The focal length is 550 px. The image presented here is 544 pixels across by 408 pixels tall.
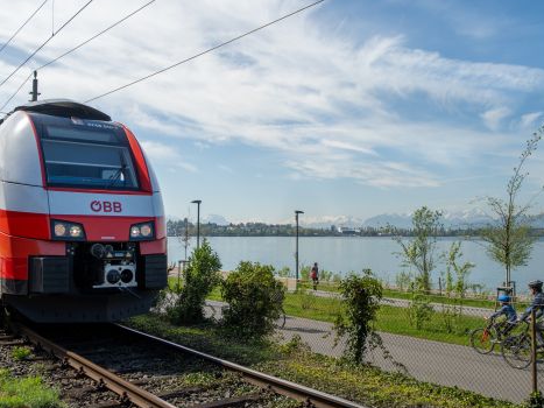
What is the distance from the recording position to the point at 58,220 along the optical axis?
8.34 meters

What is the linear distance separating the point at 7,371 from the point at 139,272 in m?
2.52

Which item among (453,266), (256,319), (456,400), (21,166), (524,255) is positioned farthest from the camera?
(524,255)

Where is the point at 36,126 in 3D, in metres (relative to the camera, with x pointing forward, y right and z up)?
(8.97, -3.91, 1.28)

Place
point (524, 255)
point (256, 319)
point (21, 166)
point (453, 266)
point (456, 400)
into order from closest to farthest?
point (456, 400)
point (21, 166)
point (256, 319)
point (453, 266)
point (524, 255)

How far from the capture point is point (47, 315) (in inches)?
335

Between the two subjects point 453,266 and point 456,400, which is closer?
point 456,400

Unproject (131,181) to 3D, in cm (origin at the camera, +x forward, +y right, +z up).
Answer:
(947, -245, 39)

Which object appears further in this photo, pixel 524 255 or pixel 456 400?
pixel 524 255

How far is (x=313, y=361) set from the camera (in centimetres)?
913

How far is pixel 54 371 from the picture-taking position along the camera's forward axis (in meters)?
7.66

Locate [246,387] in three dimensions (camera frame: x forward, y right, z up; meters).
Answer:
(6.89, -0.33, -2.29)

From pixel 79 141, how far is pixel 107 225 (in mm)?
1689

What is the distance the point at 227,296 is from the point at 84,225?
13.1 ft

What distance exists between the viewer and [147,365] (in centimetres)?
797

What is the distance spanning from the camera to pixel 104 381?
22.5 feet

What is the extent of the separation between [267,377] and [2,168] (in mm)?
5314

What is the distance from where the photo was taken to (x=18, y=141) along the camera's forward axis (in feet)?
28.7

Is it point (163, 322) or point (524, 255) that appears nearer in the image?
point (163, 322)

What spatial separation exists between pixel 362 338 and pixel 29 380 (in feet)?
17.0

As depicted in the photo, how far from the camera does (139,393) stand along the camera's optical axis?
6224 mm

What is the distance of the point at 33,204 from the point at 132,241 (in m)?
1.66

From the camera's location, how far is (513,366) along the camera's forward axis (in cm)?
1014
